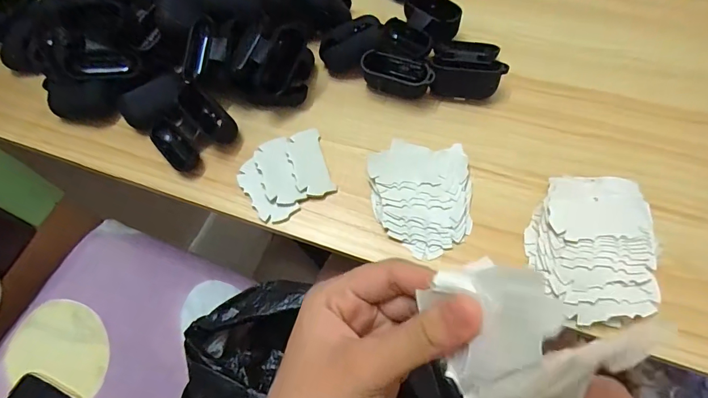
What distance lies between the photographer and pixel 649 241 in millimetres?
304

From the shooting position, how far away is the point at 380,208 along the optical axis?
1.149 feet

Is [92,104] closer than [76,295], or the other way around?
[92,104]

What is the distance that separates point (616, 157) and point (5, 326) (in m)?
0.67

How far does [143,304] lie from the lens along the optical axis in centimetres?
50.0

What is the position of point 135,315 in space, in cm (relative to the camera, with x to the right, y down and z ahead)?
(-26.1, 13.9, 49.4)

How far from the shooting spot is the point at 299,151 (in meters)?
0.38

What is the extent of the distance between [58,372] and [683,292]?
60.1 centimetres

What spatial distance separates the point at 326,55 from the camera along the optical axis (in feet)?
1.39

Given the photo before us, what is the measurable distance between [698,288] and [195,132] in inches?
17.27

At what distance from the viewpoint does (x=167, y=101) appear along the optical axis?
392 millimetres

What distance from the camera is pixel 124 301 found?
494mm

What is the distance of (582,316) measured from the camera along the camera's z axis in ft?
1.00

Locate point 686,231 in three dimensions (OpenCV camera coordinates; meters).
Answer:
(0.268, 0.026, 0.333)

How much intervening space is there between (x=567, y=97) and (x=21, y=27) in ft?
1.82

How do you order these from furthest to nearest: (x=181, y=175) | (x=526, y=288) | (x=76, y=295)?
(x=76, y=295) > (x=181, y=175) > (x=526, y=288)

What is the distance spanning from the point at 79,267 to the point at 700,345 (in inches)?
24.53

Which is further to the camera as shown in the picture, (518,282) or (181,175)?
(181,175)

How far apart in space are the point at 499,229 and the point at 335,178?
0.487 ft

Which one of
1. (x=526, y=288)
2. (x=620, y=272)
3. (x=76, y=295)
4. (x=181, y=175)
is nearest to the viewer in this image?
(x=526, y=288)

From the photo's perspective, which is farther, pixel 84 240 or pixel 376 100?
pixel 84 240

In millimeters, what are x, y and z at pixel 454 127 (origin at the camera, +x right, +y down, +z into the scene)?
(96, -68, 395)

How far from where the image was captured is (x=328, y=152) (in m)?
0.39
